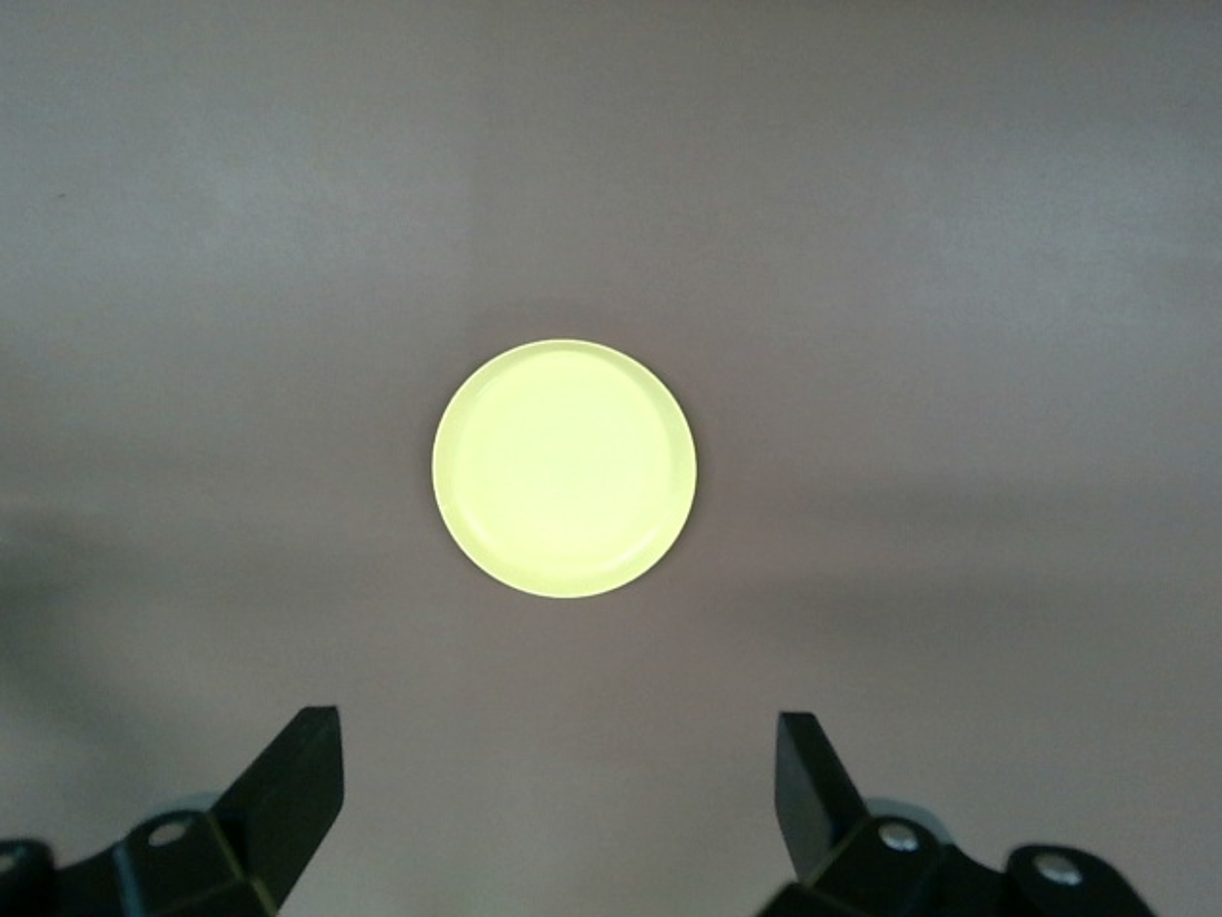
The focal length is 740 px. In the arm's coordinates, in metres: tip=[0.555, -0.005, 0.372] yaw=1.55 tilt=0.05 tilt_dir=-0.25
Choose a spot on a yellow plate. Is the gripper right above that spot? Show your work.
Yellow plate: pixel (566, 470)
Spot straight below the gripper: (601, 460)
Error right in the picture: about -0.026 m
Error up in the picture: about -0.008 m
Picture right, in the arm's axes = (cos(yaw), sin(yaw)) = (cos(1.55), sin(1.55)) = (0.021, 1.000)
Picture up, in the arm's axes = (-sin(yaw), cos(yaw)) = (-1.000, 0.021)
Move = error right * picture right + error up * picture up = -0.026 * (0.021, 1.000) + (-0.008) * (-1.000, 0.021) = (0.007, -0.026) m
New position = tip + move = (0.555, -0.005) + (0.007, -0.026) = (0.562, -0.031) m
Distance to move = sqrt(0.007^2 + (-0.026)^2) = 0.027 m
Lined up (within 0.02 m)? 0.027 >= 0.02, so no
